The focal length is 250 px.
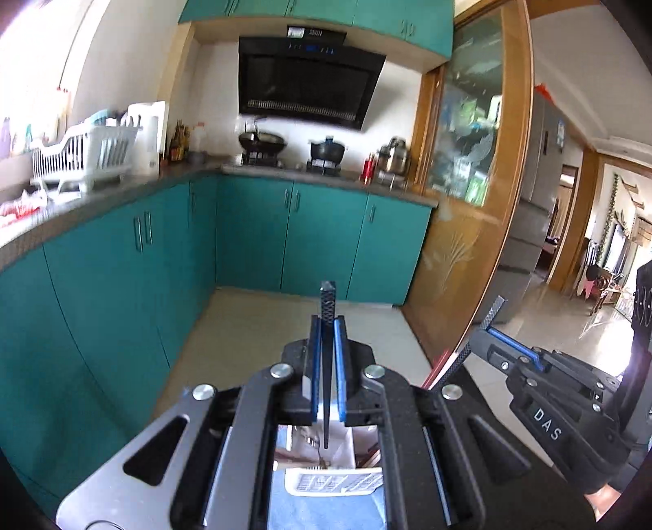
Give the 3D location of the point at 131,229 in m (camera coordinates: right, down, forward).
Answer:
(-0.551, -0.082, 0.545)

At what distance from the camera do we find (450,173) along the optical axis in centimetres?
132.7

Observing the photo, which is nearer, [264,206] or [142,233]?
[142,233]

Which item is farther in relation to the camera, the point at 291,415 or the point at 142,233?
the point at 142,233

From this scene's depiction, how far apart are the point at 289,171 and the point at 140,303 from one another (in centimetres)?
100.4

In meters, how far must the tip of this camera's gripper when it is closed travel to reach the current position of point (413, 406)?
0.076

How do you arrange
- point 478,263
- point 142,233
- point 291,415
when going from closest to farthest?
1. point 291,415
2. point 142,233
3. point 478,263

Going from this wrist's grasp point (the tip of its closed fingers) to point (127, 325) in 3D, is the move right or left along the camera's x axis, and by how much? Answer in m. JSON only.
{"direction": "left", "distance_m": 0.584}

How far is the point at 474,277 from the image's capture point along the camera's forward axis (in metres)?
1.027

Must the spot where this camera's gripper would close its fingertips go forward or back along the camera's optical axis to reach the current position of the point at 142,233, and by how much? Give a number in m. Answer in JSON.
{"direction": "forward", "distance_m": 0.481}

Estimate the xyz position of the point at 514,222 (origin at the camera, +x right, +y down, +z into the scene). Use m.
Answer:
(1.280, -0.248, 1.340)

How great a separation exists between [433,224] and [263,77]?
1.460 m

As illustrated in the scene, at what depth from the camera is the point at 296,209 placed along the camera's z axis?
137.7 centimetres

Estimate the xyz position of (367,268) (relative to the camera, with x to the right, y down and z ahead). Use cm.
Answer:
(26.1, 5.8, 156.3)

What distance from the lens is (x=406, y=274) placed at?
5.280 feet

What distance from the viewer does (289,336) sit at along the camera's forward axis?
50.37 inches

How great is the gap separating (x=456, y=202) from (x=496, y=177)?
0.349m

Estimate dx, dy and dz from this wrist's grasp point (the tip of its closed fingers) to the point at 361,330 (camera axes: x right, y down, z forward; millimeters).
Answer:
(210, 396, 1319)

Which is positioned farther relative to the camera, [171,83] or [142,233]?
[171,83]

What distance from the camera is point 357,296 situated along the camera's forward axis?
164.4 cm

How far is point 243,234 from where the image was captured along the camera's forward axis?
4.588 feet

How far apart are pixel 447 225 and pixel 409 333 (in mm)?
712

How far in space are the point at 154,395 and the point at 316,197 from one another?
124.2 centimetres

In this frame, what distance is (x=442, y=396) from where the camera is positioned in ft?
0.206

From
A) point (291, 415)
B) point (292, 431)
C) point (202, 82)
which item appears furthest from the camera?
point (202, 82)

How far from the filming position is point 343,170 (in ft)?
5.895

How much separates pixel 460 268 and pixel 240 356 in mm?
1171
